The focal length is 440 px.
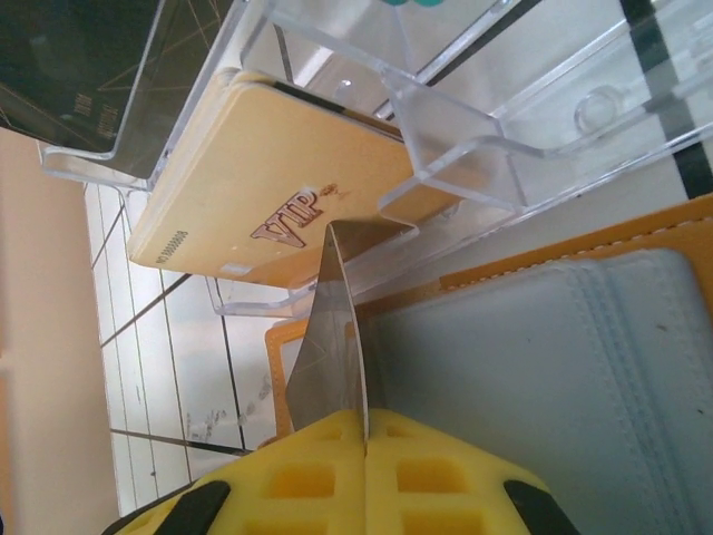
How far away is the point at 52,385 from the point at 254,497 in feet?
1.965

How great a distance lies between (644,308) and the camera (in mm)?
70

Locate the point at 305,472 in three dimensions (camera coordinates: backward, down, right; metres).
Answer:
(-0.071, 0.032, -0.008)

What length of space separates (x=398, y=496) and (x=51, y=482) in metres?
0.613

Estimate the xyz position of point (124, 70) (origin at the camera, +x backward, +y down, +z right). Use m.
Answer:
(-0.094, -0.044, -0.050)

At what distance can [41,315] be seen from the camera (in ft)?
1.783

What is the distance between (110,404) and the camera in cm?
51.3

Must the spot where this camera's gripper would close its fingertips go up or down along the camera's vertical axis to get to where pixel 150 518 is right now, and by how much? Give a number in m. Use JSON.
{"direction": "down", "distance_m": 0.045}

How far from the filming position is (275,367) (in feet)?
0.569

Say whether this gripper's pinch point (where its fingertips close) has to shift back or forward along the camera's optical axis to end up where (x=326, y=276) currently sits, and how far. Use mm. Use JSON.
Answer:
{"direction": "forward", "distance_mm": 20}

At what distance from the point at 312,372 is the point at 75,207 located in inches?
23.70

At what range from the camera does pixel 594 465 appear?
0.078 meters

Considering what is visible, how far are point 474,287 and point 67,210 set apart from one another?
2.121ft

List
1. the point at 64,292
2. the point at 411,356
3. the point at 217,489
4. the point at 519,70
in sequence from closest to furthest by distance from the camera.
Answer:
the point at 217,489 < the point at 519,70 < the point at 411,356 < the point at 64,292

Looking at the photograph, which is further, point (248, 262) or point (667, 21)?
point (248, 262)

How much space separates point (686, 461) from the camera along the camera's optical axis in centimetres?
6.7

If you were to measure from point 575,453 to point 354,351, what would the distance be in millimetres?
48

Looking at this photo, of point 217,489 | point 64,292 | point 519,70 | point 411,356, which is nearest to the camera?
point 217,489

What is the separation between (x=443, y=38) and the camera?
0.329 feet

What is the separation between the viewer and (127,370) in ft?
1.370

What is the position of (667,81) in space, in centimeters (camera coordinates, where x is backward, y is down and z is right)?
(-6.8, -3.0, 4.8)

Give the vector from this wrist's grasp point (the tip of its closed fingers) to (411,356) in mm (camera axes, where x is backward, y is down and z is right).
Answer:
(-18, -13, 12)

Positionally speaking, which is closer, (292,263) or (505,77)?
(505,77)

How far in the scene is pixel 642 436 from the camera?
0.072 meters

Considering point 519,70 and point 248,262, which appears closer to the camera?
point 519,70

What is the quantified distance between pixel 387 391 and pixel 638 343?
63mm

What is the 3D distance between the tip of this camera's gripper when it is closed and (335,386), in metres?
0.023
